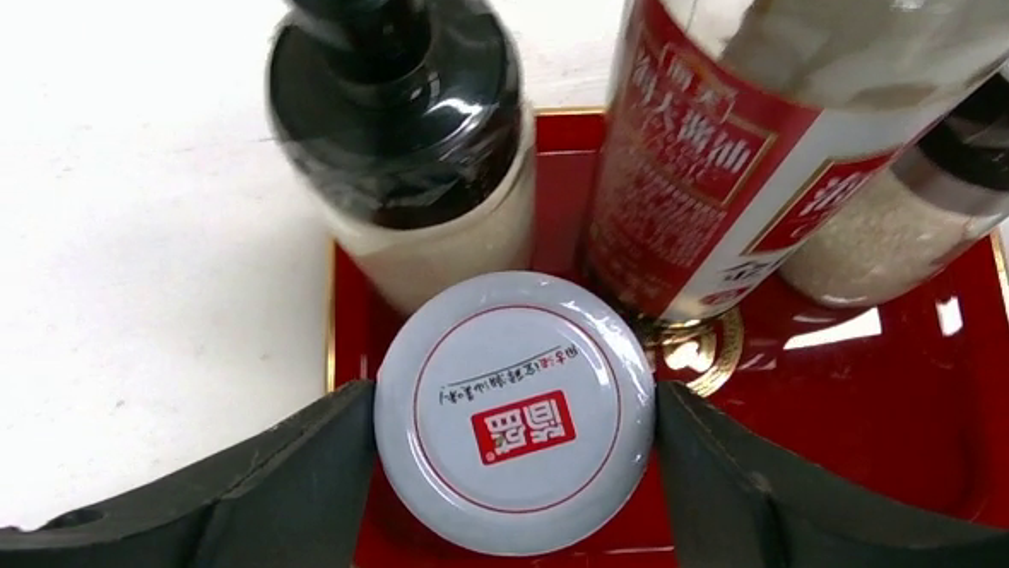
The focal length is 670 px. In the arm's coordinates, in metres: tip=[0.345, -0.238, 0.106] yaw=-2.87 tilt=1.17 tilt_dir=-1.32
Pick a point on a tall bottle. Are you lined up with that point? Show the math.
Tall bottle: at (799, 35)
Where the gripper would land, going straight down: (513, 396)
Gap right in the image ≈ 0.038 m
Gap up in the image ≈ 0.036 m
Image right, in the arm's axes = (cos(yaw), sin(yaw)) = (cos(-2.87), sin(-2.87)) = (-0.963, -0.268)
Image up, in the arm's axes = (-sin(yaw), cos(yaw)) = (0.268, -0.963)
Move = gap right × image right + gap up × image up = 0.038 × (-0.963, -0.268) + 0.036 × (0.268, -0.963) = (-0.027, -0.045) m
Target = tip + move = (0.345, -0.238) + (-0.027, -0.045) = (0.318, -0.283) m
Distance to move = √((-0.027)² + (-0.045)²) = 0.052 m
Lined up (within 0.02 m)? 0.052 ≥ 0.02, so no
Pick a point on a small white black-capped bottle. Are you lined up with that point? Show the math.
Small white black-capped bottle: at (401, 115)
Where the gripper would land, going straight down: (513, 396)
Gap right in the image ≈ -0.024 m
Gap up in the image ≈ 0.055 m
Image right, in the arm's axes = (cos(yaw), sin(yaw)) = (cos(-2.87), sin(-2.87)) = (-0.963, -0.268)
Image up, in the arm's axes = (-sin(yaw), cos(yaw)) = (0.268, -0.963)
Move = gap right × image right + gap up × image up = -0.024 × (-0.963, -0.268) + 0.055 × (0.268, -0.963) = (0.038, -0.047) m
Target = tip + move = (0.345, -0.238) + (0.038, -0.047) = (0.383, -0.285) m
Distance to move = √(0.038² + (-0.047)²) = 0.060 m
Lined up (within 0.02 m)? 0.060 ≥ 0.02, so no
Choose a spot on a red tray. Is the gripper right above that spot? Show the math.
Red tray: at (907, 394)
Where the gripper would land, going straight down: (513, 396)
Gap right in the image ≈ 0.145 m
Gap up in the image ≈ 0.016 m
Image right, in the arm's axes = (cos(yaw), sin(yaw)) = (cos(-2.87), sin(-2.87)) = (-0.963, -0.268)
Image up, in the arm's axes = (-sin(yaw), cos(yaw)) = (0.268, -0.963)
Move = gap right × image right + gap up × image up = 0.145 × (-0.963, -0.268) + 0.016 × (0.268, -0.963) = (-0.135, -0.054) m
Target = tip + move = (0.345, -0.238) + (-0.135, -0.054) = (0.210, -0.292) m
Distance to move = √((-0.135)² + (-0.054)²) = 0.145 m
Lined up (within 0.02 m)? 0.145 ≥ 0.02, so no
